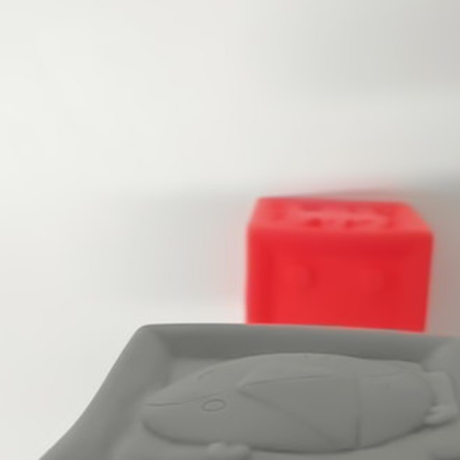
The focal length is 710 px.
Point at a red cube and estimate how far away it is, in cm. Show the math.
Pixel: (329, 261)
Endpoints: (248, 258), (429, 267)
Size in pixels = sqrt((429 - 248)^2 + (267 - 258)^2) = 181 px
Real size ≈ 5.3 cm
Distance from the camera = focal length * real size / size in pixels = 710 * 5.3 / 181 = 20.8 cm
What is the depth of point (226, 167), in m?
0.251
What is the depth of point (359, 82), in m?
0.242
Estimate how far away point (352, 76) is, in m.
0.242
